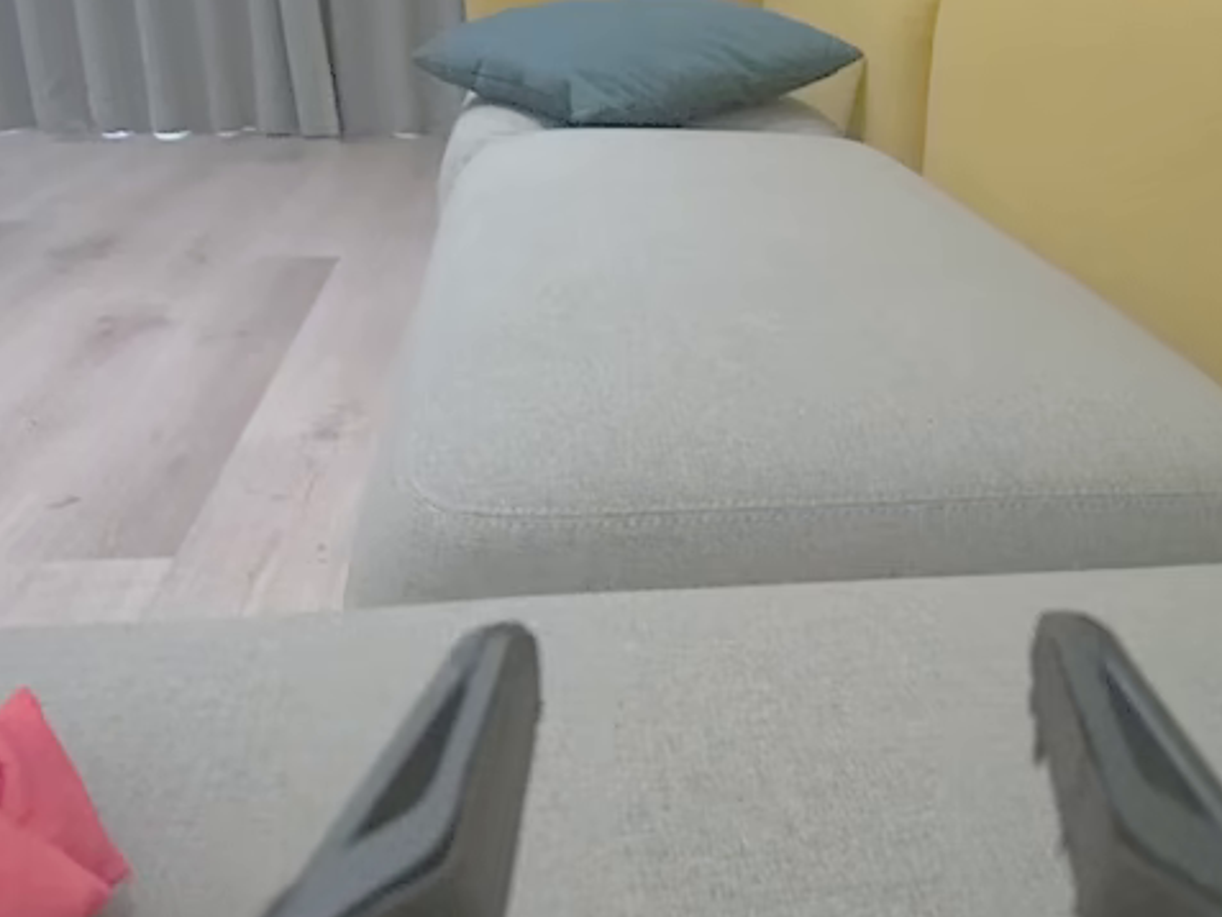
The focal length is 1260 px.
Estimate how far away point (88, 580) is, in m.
1.215
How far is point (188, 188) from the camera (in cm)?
280.1
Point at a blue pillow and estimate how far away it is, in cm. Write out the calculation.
Location: (669, 55)
Edge pixels: (416, 57), (859, 57)
Apparent span = 859 - 416 = 443 px
True span: about 63.8 cm
Distance from the camera = focal length * true span / apparent span = 1260 * 63.8 / 443 = 181.5 cm
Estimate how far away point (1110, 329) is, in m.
0.911
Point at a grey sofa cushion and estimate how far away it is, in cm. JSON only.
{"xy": [762, 382], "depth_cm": 73.5}
